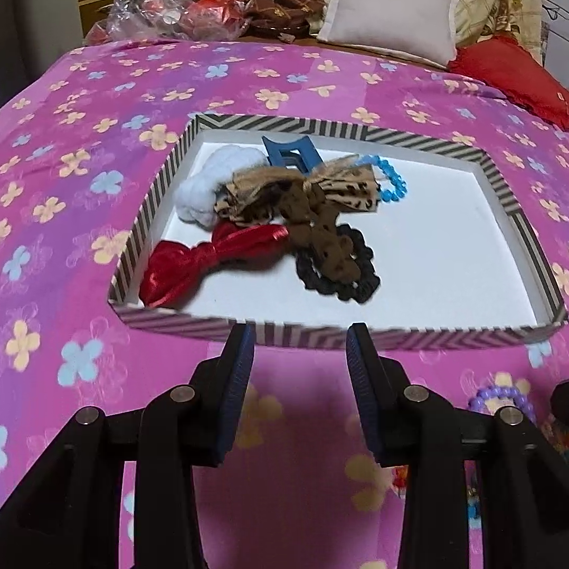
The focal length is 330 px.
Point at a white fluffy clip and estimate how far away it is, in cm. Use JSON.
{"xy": [196, 193], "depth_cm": 23.2}
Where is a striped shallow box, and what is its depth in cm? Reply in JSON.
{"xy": [170, 322], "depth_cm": 17.8}
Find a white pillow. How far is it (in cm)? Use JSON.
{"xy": [381, 9], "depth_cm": 72.1}
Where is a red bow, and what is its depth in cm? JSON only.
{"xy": [176, 267], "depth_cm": 20.5}
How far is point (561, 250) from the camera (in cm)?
28.7
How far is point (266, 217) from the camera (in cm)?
24.5
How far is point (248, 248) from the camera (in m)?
0.217
